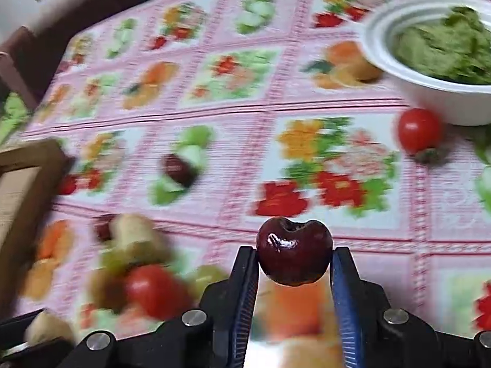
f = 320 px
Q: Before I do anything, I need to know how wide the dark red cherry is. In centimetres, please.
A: To grasp the dark red cherry, the gripper must open about 3 centimetres.
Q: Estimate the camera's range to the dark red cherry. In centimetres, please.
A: Along the camera's viewing axis, the dark red cherry is 12 centimetres out.
